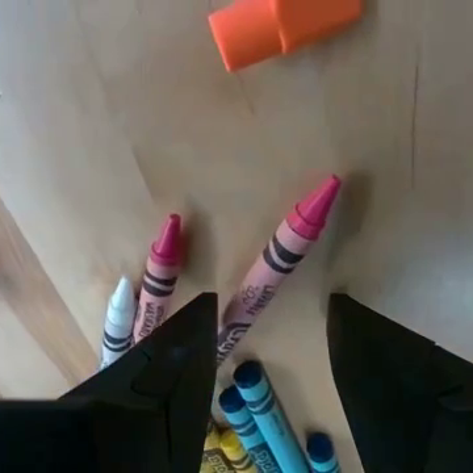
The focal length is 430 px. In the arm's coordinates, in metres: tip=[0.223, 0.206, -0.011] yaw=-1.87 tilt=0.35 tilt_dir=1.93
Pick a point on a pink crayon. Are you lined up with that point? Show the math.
Pink crayon: at (163, 258)
Where the gripper would land: (278, 311)
Error right in the picture ≈ -0.028 m
Error up in the picture ≈ 0.016 m
Picture right, in the arm's axes = (cos(yaw), sin(yaw)) = (cos(-1.87), sin(-1.87)) = (-0.295, -0.956)
Picture up, in the arm's axes = (-sin(yaw), cos(yaw)) = (0.956, -0.295)
Move = error right * picture right + error up * picture up = -0.028 * (-0.295, -0.956) + 0.016 * (0.956, -0.295) = (0.024, 0.022) m
New position = tip + move = (0.223, 0.206) + (0.024, 0.022) = (0.247, 0.228) m
Distance to move = sqrt(0.024^2 + 0.022^2) = 0.033 m
Lined up (within 0.02 m)? 0.033 >= 0.02, so no
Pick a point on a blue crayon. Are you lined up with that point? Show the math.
Blue crayon: at (251, 379)
Where the gripper would land: (278, 311)
Error right in the picture ≈ -0.006 m
Error up in the picture ≈ -0.024 m
Picture right, in the arm's axes = (cos(yaw), sin(yaw)) = (cos(-1.87), sin(-1.87)) = (-0.295, -0.956)
Picture up, in the arm's axes = (-sin(yaw), cos(yaw)) = (0.956, -0.295)
Move = error right * picture right + error up * picture up = -0.006 * (-0.295, -0.956) + (-0.024) * (0.956, -0.295) = (-0.021, 0.013) m
New position = tip + move = (0.223, 0.206) + (-0.021, 0.013) = (0.202, 0.219) m
Distance to move = sqrt((-0.021)^2 + 0.013^2) = 0.025 m
Lined up (within 0.02 m)? 0.025 >= 0.02, so no
